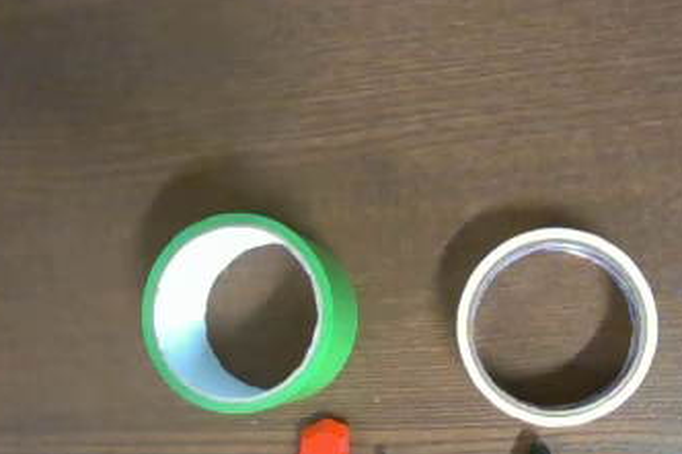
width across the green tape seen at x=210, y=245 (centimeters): 10
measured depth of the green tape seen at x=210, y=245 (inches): 12
